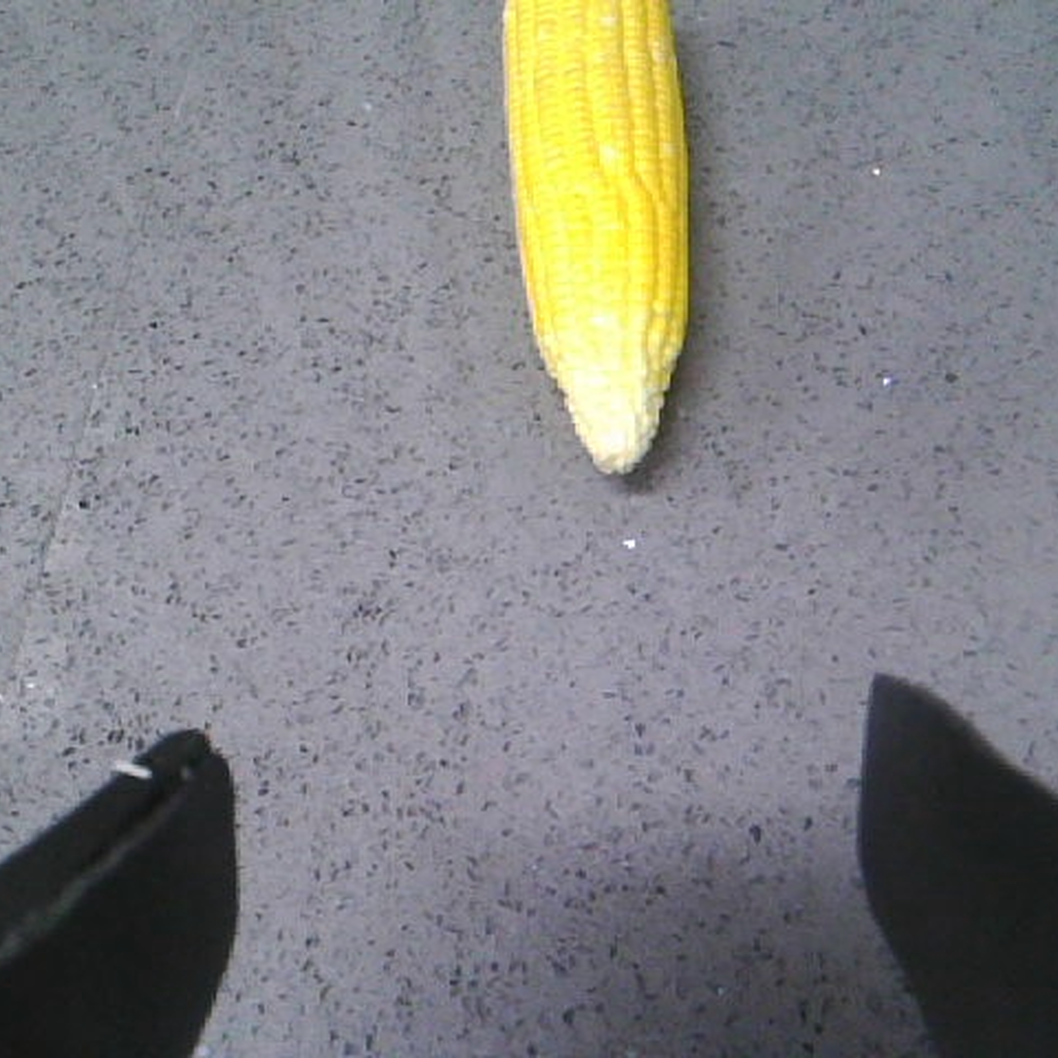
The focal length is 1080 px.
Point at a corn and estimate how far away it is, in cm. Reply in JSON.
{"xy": [591, 65], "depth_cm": 30.0}
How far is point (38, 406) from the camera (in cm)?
30.1
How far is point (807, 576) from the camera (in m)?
0.268
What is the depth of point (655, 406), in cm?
26.7
